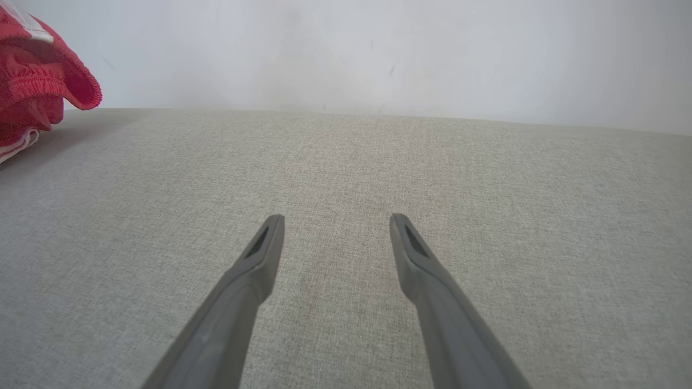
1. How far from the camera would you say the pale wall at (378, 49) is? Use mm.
Looks like 383 millimetres.
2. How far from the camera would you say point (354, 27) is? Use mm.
Looks like 369 millimetres.
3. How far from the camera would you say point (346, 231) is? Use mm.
Looks like 168 millimetres.
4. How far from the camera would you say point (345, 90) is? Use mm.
Looks like 438 millimetres.
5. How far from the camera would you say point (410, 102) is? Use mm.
Looks like 428 millimetres.
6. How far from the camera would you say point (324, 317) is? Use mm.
Looks like 132 millimetres.
